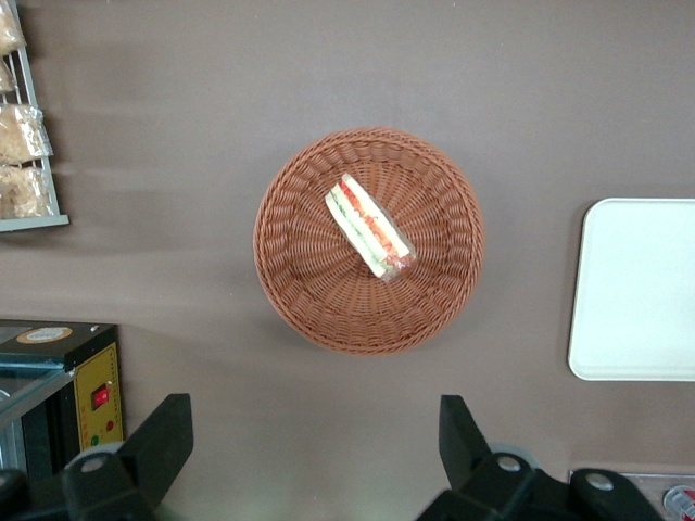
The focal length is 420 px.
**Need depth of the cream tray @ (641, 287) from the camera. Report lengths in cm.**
59.6 cm

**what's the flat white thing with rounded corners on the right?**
It looks like a white tray.

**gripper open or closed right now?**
open

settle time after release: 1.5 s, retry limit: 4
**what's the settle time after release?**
The settle time after release is 1.5 s.

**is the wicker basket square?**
no, it's round

